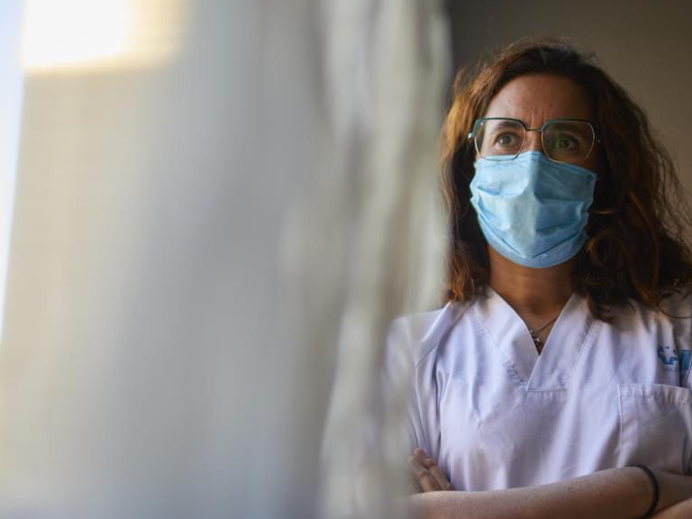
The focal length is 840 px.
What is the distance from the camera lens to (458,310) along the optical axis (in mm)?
1077

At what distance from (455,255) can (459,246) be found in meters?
0.01

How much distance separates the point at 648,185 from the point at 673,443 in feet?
1.28

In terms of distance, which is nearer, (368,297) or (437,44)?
(368,297)

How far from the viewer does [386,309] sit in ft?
0.68

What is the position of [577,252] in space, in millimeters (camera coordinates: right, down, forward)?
(293, -8, 1099)

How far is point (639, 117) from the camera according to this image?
120 centimetres

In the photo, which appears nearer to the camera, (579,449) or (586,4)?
(579,449)

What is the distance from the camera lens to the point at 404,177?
0.70ft

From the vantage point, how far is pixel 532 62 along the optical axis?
46.2 inches

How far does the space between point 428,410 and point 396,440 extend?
0.76 meters

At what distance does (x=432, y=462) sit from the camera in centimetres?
91

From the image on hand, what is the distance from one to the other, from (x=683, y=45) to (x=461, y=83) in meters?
1.29

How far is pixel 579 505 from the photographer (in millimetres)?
792

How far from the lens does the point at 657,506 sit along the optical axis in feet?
2.71

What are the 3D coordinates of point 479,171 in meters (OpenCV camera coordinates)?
(0.17, -0.11, 1.11)

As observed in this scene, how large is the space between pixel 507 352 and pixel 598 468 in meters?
0.16

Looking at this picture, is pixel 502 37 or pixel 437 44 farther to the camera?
pixel 502 37

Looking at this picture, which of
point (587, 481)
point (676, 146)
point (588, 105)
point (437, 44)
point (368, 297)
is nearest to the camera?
point (368, 297)

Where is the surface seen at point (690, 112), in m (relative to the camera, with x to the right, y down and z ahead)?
(0.90, -0.39, 2.30)

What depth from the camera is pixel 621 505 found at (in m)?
0.80

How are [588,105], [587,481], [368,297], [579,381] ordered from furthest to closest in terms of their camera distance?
1. [588,105]
2. [579,381]
3. [587,481]
4. [368,297]

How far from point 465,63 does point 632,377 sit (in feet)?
5.13
